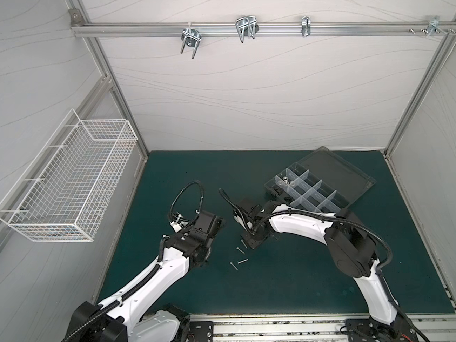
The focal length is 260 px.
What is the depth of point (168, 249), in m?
0.569
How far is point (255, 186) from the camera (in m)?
1.063
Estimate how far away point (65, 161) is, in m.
0.712
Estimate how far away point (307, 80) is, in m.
0.991
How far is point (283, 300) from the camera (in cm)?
81.4
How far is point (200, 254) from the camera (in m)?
0.607
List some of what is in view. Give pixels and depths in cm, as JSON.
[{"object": "small metal bracket", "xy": [306, 30], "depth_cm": 80.3}, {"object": "right metal bracket with bolts", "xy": [434, 26], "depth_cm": 78.6}, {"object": "horizontal aluminium top rail", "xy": [235, 28], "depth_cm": 69.1}, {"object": "white wire basket", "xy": [67, 194], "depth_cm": 69.7}]
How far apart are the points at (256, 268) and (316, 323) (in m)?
0.247
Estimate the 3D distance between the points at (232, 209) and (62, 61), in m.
0.665
